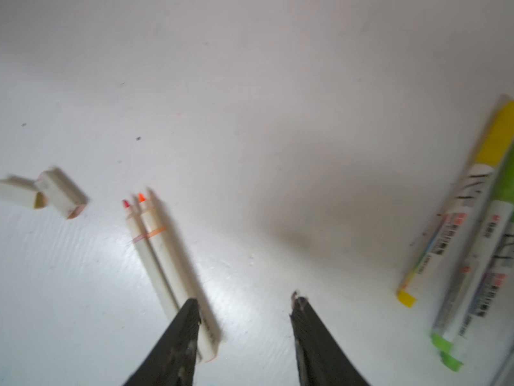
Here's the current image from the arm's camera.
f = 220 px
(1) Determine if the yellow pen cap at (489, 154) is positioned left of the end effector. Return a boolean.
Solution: False
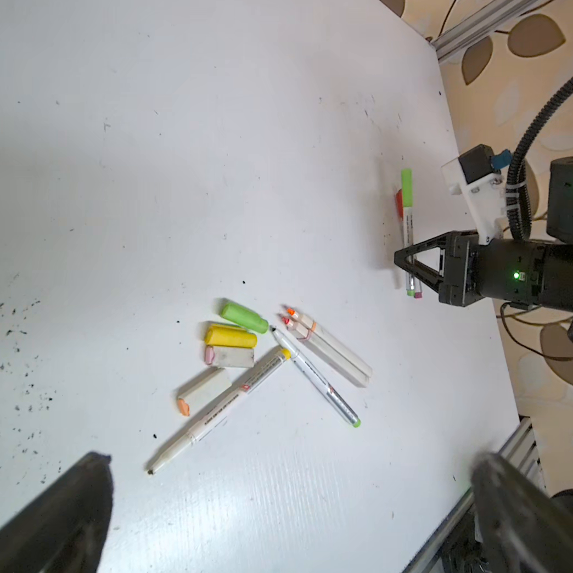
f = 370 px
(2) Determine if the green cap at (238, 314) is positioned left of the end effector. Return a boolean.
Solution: True
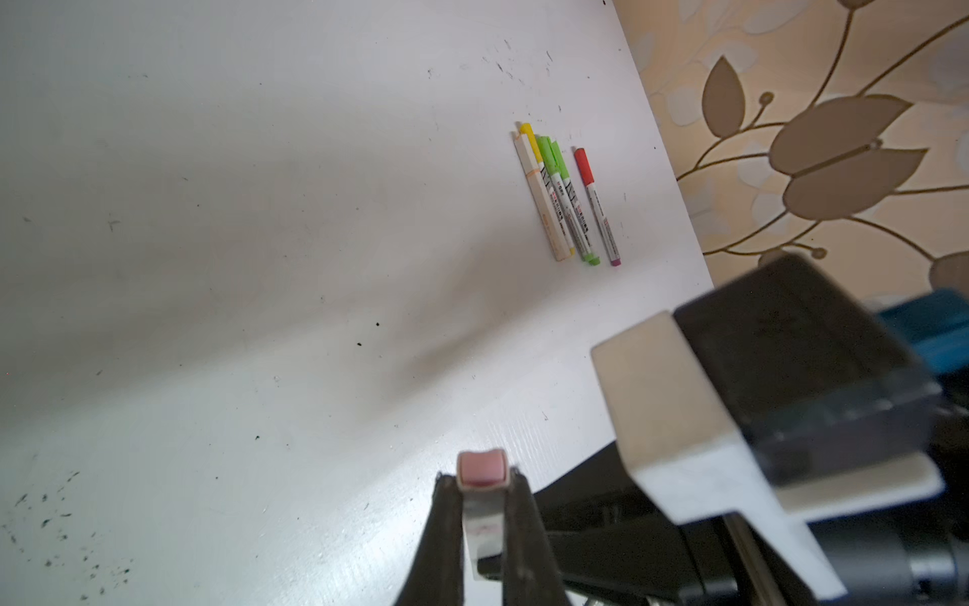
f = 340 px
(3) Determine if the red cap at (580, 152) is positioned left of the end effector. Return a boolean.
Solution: False
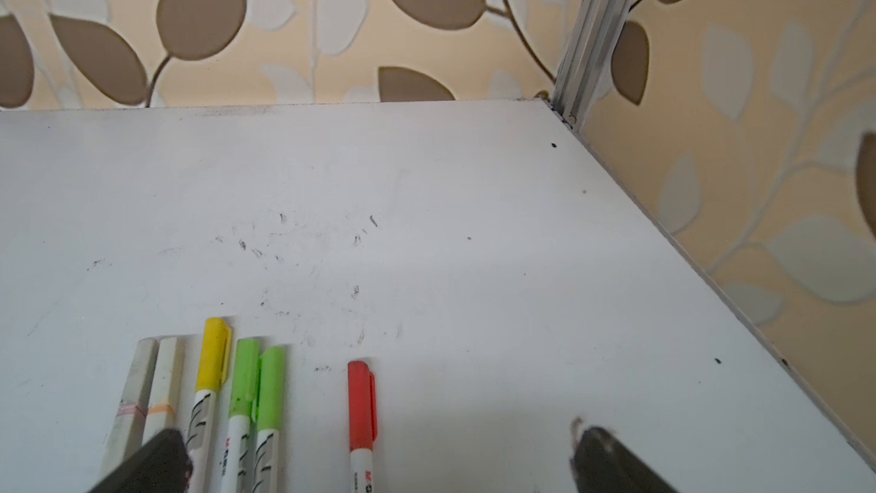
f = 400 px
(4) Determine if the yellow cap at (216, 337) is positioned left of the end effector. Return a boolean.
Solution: True
